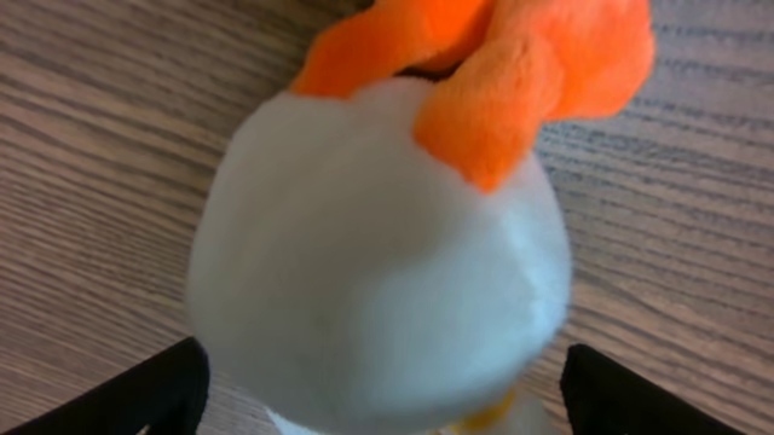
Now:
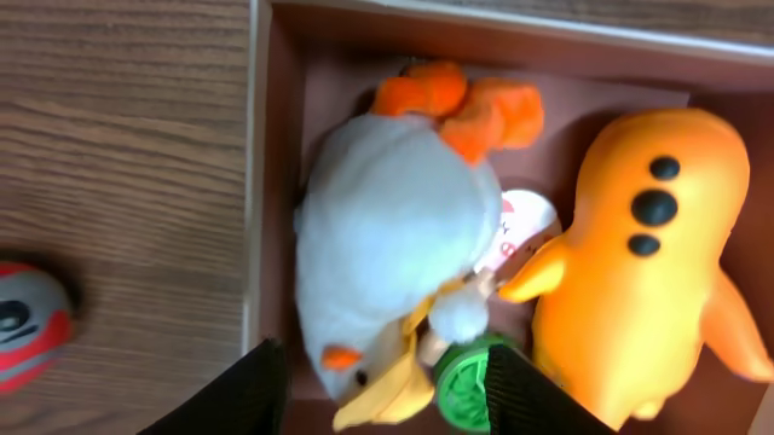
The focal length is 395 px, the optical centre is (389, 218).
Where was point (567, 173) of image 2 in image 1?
out of view
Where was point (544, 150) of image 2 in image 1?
out of view
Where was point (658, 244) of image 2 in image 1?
out of view
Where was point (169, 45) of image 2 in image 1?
out of view
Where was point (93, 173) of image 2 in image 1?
[675, 386]
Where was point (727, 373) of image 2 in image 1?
out of view
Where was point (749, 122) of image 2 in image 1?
out of view
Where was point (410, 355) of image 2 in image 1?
out of view
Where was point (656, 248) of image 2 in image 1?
out of view
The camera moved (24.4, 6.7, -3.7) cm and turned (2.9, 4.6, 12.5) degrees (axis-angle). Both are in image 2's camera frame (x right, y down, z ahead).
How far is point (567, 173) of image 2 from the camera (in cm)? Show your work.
Same point in image 1: out of view, so can't triangulate
Depth by eye: about 19.8 cm
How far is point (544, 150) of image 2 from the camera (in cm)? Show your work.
Same point in image 1: out of view, so can't triangulate
Depth by eye: about 19.4 cm
